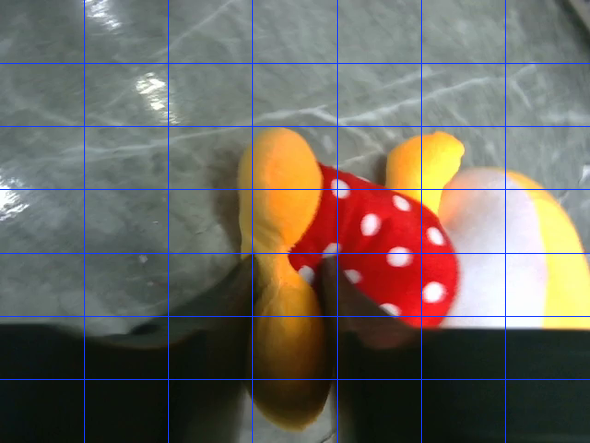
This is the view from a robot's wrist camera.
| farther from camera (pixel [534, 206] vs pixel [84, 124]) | Pixel [534, 206] |
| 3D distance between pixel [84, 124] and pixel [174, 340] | 10.5 centimeters |
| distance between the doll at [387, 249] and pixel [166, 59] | 11.3 centimeters |
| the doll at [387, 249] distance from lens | 13.9 centimeters |
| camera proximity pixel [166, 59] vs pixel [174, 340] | Pixel [174, 340] |
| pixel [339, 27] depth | 17.1 centimeters |
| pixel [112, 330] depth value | 14.8 centimeters |
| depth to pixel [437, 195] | 16.4 centimeters |
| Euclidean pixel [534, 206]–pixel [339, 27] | 12.0 centimeters |
